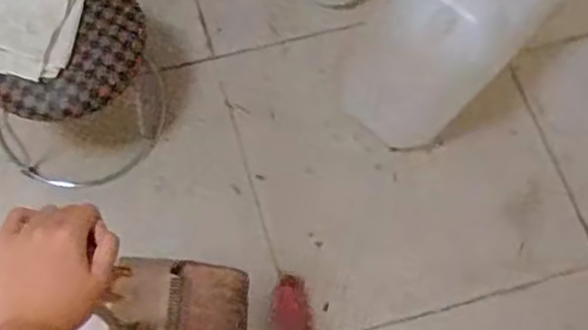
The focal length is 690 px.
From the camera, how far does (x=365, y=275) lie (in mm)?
1388

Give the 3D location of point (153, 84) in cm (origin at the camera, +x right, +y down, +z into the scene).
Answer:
(-28.3, -16.2, 135.8)

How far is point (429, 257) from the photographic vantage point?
141.7 centimetres

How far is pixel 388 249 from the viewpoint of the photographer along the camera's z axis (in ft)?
4.604

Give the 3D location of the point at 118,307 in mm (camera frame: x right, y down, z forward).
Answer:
(-303, 246, 1169)

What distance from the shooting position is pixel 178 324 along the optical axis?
48.12 inches

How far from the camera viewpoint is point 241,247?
4.362ft

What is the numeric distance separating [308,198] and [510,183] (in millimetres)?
398

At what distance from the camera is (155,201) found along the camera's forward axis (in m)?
1.336

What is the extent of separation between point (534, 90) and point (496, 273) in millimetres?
404

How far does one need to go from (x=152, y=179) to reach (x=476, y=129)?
25.43 inches

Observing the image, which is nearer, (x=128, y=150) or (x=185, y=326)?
(x=185, y=326)

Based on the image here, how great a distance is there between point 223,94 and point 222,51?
0.335ft

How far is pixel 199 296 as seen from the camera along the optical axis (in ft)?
4.094

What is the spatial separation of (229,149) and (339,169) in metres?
0.219

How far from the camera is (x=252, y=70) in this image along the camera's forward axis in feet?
4.471

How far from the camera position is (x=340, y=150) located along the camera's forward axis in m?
1.376

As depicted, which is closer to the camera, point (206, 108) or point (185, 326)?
point (185, 326)

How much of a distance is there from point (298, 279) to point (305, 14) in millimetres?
516

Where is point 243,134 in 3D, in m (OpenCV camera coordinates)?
(-0.100, -0.061, 1.353)
